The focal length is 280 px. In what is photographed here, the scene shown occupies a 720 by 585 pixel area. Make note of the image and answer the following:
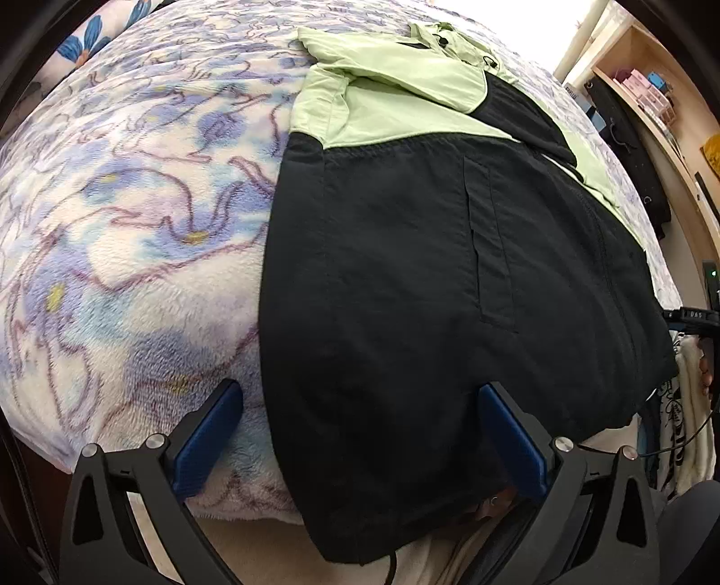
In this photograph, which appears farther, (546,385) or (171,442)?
(546,385)

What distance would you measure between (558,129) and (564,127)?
10.5cm

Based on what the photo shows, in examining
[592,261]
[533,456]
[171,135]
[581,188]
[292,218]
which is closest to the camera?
[533,456]

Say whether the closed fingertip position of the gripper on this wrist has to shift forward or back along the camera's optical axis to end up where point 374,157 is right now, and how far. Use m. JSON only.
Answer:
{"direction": "forward", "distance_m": 0.023}

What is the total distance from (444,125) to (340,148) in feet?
0.380

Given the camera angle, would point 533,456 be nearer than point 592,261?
Yes

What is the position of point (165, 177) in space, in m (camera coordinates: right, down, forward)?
(-0.115, -0.076, 0.123)

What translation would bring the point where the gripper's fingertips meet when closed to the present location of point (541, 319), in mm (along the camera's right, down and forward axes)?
(105, -27, 3)

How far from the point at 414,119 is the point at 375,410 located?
0.211 m

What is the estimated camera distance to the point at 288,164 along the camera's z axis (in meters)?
0.128

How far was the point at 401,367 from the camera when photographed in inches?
3.98

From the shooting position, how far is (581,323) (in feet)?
0.471

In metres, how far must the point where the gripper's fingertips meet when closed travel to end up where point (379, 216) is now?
0.080

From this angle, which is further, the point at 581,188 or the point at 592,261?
the point at 581,188

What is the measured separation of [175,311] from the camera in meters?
0.086

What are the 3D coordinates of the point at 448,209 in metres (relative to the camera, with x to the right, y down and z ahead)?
(0.053, -0.057, 0.152)

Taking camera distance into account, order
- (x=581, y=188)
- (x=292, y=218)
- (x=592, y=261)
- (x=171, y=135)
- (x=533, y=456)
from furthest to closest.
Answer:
(x=581, y=188) → (x=592, y=261) → (x=171, y=135) → (x=292, y=218) → (x=533, y=456)

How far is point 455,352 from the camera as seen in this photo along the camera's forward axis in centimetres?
11.1

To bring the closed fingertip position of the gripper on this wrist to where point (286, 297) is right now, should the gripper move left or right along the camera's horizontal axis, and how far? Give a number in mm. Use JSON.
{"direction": "left", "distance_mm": 26}

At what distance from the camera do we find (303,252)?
0.108 metres

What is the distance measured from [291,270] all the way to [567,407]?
0.161 m

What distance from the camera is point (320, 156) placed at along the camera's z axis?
0.136 meters

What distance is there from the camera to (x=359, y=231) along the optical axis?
124 millimetres

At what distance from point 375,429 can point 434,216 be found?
11.4 centimetres

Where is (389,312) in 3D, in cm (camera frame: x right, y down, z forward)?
(1.2, 0.3, 10.9)

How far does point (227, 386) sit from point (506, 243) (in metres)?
0.167

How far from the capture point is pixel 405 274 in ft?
0.393
